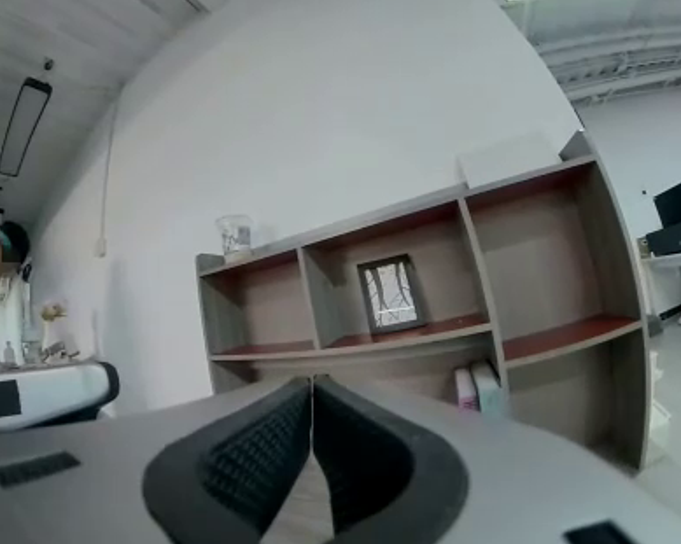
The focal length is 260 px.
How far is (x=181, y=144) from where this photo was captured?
34.82 inches

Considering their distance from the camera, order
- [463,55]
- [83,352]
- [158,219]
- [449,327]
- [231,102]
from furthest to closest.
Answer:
[83,352], [158,219], [231,102], [463,55], [449,327]

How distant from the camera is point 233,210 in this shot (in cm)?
75.1

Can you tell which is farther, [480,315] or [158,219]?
[158,219]

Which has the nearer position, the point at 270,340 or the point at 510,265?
the point at 510,265

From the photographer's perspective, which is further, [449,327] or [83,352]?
[83,352]

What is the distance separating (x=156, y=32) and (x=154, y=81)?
1.285 feet

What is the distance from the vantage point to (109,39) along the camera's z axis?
890 millimetres

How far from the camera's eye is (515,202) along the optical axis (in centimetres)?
47.6

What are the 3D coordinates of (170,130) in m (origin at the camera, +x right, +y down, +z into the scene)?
(-0.743, -0.624, 0.929)

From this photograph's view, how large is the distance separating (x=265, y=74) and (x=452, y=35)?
0.603 meters

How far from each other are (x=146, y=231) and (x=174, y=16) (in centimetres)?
133.3

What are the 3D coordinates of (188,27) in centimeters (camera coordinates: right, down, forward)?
(-83.4, -139.1, 99.0)

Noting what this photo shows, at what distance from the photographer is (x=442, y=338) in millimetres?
419

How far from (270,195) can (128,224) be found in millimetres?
866

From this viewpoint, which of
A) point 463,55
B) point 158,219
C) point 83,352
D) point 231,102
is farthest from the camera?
point 83,352

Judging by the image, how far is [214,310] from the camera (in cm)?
63.9

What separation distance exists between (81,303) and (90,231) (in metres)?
0.476

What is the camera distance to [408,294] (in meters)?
0.537

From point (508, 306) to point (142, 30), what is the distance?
2180 mm

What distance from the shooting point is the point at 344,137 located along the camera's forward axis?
0.626 meters

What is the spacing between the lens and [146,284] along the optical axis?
926mm

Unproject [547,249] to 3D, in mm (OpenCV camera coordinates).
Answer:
(409, -38, 461)
